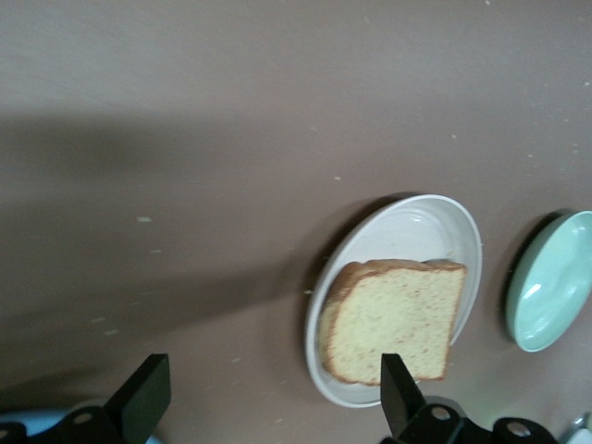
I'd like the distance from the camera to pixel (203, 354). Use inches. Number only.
9.9

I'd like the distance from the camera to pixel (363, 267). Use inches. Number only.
11.3

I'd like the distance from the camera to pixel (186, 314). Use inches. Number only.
9.3

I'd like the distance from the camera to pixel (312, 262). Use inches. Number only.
10.9

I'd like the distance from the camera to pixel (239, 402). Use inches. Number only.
11.0

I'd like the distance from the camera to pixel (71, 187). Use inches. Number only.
7.2

